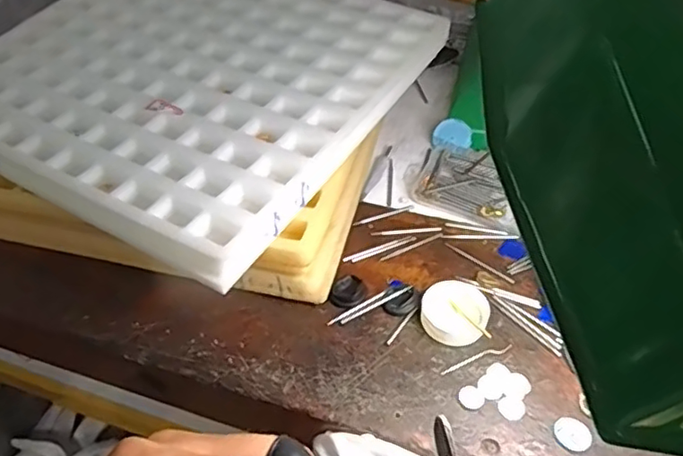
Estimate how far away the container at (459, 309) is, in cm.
30.3
